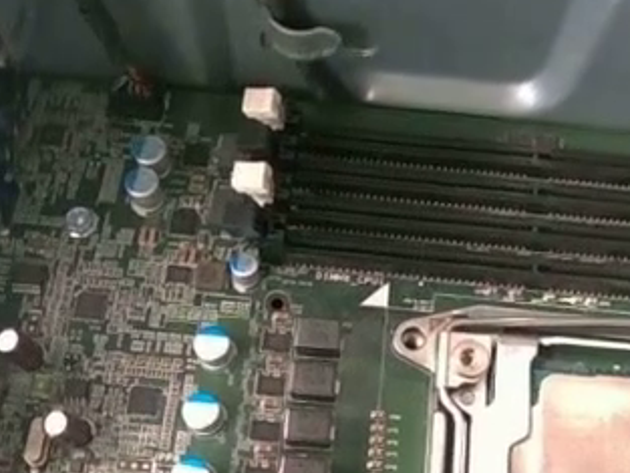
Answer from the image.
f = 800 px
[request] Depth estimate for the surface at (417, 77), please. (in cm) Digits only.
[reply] 20.7
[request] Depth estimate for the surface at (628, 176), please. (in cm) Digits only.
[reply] 19.9
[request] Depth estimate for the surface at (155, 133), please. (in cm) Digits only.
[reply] 20.7
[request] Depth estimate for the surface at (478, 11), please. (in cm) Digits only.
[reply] 18.2
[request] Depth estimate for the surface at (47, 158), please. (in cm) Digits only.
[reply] 20.4
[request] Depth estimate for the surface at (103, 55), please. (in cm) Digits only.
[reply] 20.4
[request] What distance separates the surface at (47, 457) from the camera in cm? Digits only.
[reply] 17.3
